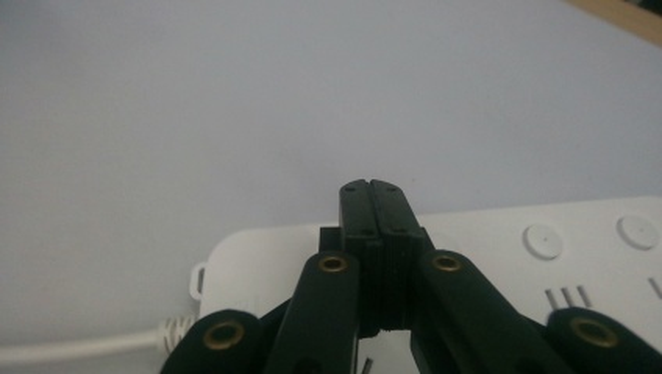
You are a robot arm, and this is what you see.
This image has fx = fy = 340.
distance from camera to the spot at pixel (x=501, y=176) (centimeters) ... 20.3
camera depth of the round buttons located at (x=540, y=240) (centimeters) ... 14.0
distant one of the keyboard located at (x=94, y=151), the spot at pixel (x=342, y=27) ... not in this picture
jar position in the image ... no jar in this image
